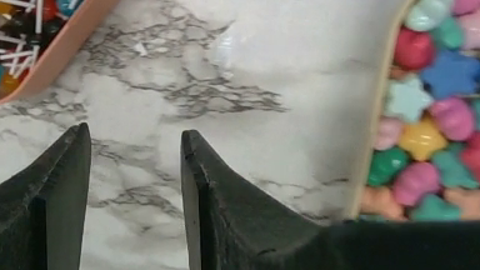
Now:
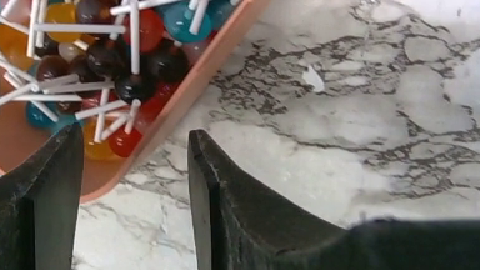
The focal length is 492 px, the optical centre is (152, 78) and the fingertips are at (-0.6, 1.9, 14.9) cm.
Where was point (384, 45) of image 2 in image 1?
[176, 30]
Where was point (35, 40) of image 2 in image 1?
out of view
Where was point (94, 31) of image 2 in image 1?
[17, 4]
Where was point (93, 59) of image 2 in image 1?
[14, 22]
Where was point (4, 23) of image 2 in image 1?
out of view
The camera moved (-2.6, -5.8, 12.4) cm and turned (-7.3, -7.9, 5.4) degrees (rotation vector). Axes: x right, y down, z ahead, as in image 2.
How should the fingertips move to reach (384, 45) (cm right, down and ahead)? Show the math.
Same point in image 1: (176, 30)
Lens distortion: small
Corrected for the turn = (176, 30) rotated by (7.3, 7.9, -5.4) degrees = (238, -41)
Disparity in x = 238 - 384 = -146 px
Pixels from centre = 238 - 152 = 86 px
Depth = (focal length * move right - pixels from centre * move ahead) / disparity = (492 * (-2.6) - 86 * 12.4) / (-146) = (-1279.2 - 1066.4) / (-146) = -2345.6 / (-146) = 16.1 cm
Right of the camera = (x - centre x) * depth / focal length = (384 - 152) * 16.1 / 492 = 7.6 cm
Down from the camera = (y - centre y) * depth / focal length = (45 - 78) * 16.1 / 492 = -1.1 cm
Offset = (right, down, depth) - fingertips = (7.6, -1.1, 16.1) - (-0.6, 1.9, 14.9) = (8.2, -3.0, 1.2) cm
If I closed now, would that point be between the fingertips? no
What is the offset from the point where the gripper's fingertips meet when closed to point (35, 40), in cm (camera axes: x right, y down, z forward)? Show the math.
Same point in image 1: out of view, so can't triangulate
Depth ≈ 18.4 cm
Right of the camera = (x - centre x) * depth / focal length = (35 - 152) * 18.4 / 492 = -4.4 cm
Down from the camera = (y - centre y) * depth / focal length = (40 - 78) * 18.4 / 492 = -1.4 cm
Offset = (right, down, depth) - fingertips = (-4.4, -1.4, 18.4) - (-0.6, 1.9, 14.9) = (-3.8, -3.3, 3.5) cm
If I closed now, would that point be between the fingertips? no
